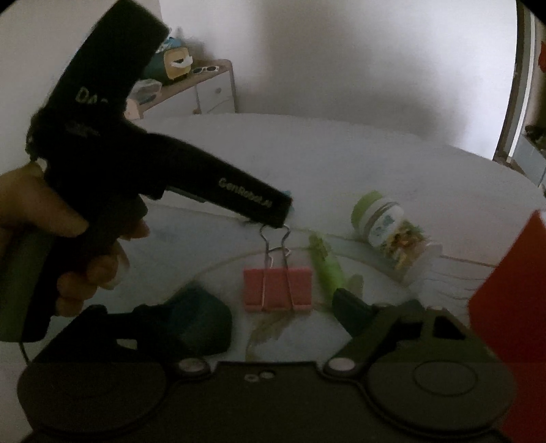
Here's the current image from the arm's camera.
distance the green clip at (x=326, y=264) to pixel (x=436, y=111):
103cm
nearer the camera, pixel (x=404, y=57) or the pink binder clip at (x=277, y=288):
the pink binder clip at (x=277, y=288)
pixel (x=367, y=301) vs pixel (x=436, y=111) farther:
pixel (x=436, y=111)
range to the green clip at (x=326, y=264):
20cm
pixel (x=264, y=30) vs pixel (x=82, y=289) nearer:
pixel (x=82, y=289)
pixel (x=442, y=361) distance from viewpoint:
5cm
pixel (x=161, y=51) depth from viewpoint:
69cm
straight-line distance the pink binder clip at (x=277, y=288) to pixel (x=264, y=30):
106cm
